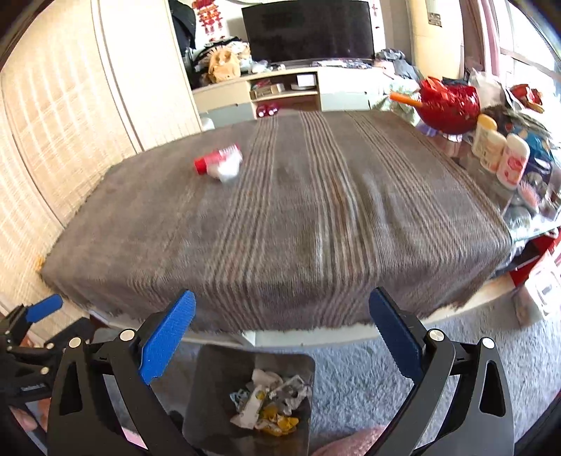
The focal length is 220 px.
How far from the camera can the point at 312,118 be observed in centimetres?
51.5

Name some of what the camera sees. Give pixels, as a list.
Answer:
- red bowl [449,102]

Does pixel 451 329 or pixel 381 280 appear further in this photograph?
pixel 451 329

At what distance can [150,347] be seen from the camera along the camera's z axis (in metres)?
0.061

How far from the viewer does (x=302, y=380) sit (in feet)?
1.304

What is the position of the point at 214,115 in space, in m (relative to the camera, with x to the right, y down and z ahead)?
(-0.504, -0.879, 1.433)

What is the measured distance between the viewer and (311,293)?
20.7cm

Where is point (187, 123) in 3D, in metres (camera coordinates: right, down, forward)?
(-0.505, -0.587, 0.998)

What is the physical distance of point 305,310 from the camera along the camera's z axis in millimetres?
240

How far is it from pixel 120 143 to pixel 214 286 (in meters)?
0.827

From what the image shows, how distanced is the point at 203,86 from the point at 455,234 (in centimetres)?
178.9

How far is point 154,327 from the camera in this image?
0.071m

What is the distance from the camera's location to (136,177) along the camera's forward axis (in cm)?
46.2

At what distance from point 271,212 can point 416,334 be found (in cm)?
22.7

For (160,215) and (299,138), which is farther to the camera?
(299,138)

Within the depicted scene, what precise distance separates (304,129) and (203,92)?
1.311 metres

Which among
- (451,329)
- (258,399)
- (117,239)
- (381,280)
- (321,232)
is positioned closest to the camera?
(381,280)

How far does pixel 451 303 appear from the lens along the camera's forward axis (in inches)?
10.67
